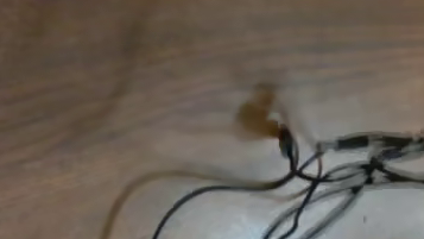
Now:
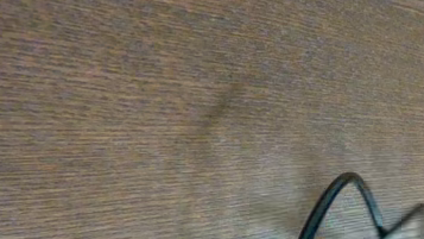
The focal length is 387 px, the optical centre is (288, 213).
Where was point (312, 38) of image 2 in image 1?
out of view
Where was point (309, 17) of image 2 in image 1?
out of view
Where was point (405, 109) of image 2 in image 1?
out of view
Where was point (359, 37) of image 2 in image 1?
out of view
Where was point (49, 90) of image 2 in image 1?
out of view
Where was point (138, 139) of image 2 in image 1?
out of view
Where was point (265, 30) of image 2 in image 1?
out of view
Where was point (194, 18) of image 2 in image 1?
out of view
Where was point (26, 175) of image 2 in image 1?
out of view
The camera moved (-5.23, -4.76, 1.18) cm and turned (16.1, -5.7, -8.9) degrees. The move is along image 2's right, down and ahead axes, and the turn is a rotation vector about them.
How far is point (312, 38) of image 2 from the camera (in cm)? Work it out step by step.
Match in image 1: out of view, so can't triangulate
Depth by eye ≈ 19.0 cm
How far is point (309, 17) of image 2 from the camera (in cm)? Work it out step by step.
Match in image 1: out of view, so can't triangulate
Depth by eye ≈ 18.7 cm
